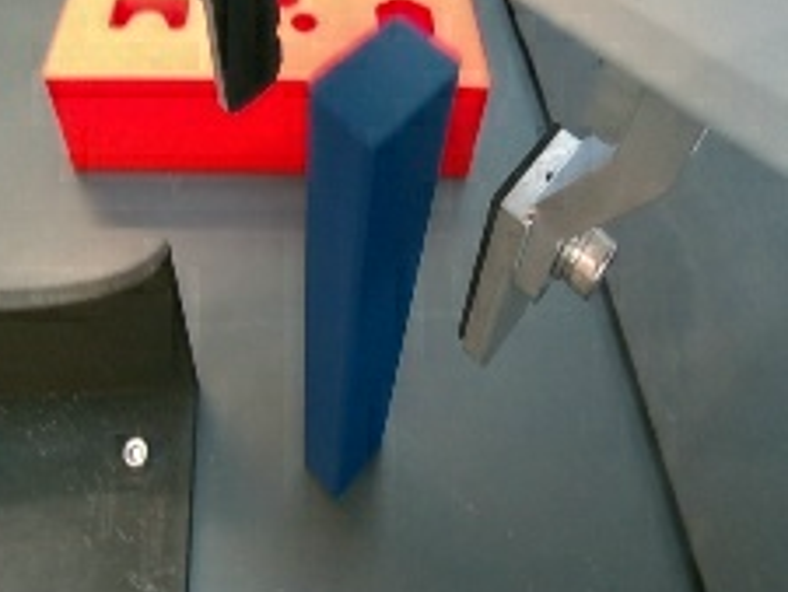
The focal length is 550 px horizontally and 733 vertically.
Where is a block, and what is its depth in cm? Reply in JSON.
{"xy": [383, 113], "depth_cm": 11.6}
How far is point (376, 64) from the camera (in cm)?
12.3
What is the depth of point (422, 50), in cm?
12.7
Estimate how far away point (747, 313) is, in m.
0.232
